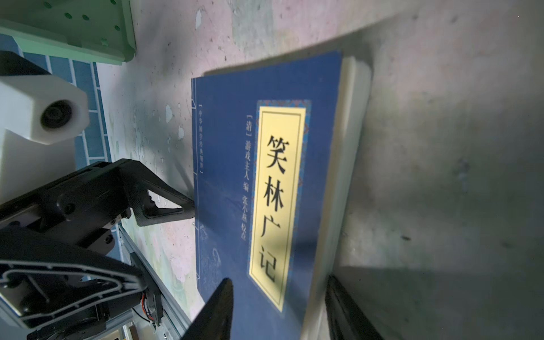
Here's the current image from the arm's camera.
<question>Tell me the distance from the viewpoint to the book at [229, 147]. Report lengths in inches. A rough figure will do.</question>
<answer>The camera sees the book at [229, 147] at a depth of 4 inches.</answer>
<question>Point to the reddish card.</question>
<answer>No reddish card in view, so I can't say.</answer>
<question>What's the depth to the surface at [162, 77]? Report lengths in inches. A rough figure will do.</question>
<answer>The z-distance from the camera to the surface at [162, 77] is 8 inches.</answer>
